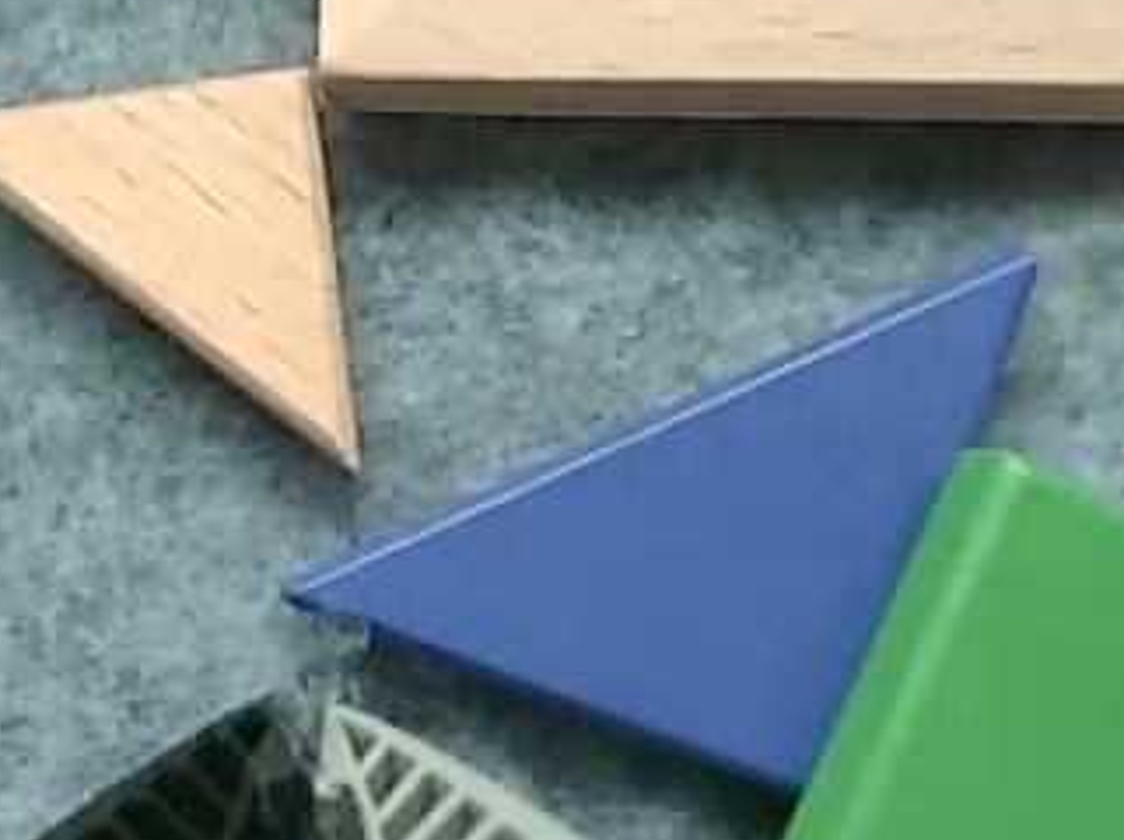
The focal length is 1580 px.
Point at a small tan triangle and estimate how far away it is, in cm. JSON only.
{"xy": [180, 190], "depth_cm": 13.3}
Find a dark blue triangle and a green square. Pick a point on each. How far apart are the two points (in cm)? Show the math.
Dark blue triangle: at (688, 575), depth ≈ 12.6 cm
Green square: at (1069, 782), depth ≈ 11.8 cm
Difference in the image plane ≈ 3.1 cm
Depth difference = 12.6 − 11.8 = 0.8 cm
Straight-line distance = √(difference in the image plane² + depth difference²) = √(3.1² + 0.8²) = 3.2 cm
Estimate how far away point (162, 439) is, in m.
0.140
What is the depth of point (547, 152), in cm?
13.9
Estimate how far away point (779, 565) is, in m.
0.125
